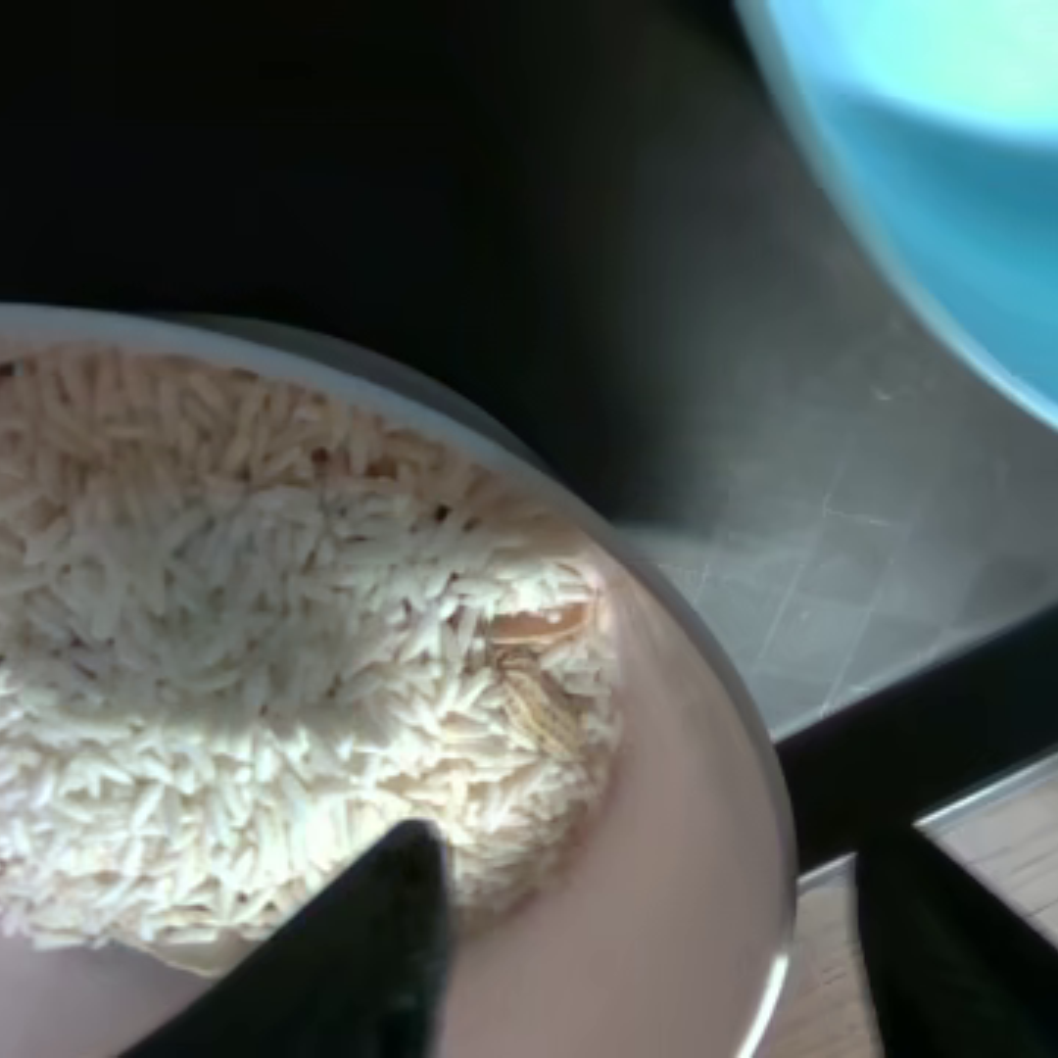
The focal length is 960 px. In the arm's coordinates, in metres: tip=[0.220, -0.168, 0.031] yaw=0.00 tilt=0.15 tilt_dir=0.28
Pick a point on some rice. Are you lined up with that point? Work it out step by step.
Rice: pixel (174, 574)
Where the gripper would land: (602, 712)
Gap right in the picture ≈ -0.048 m
Gap up in the picture ≈ 0.022 m
Picture right, in the arm's axes = (cos(yaw), sin(yaw)) = (cos(0.00), sin(0.00)) = (1.000, 0.000)
Picture up, in the arm's axes = (-sin(yaw), cos(yaw)) = (0.000, 1.000)
Move = gap right × picture right + gap up × picture up = -0.048 × (1.000, 0.000) + 0.022 × (0.000, 1.000) = (-0.048, 0.022) m
Target = tip + move = (0.220, -0.168) + (-0.048, 0.022) = (0.172, -0.146) m
Length of the move = √((-0.048)² + 0.022²) = 0.053 m
Lined up (within 0.02 m)? 0.053 ≥ 0.02, so no
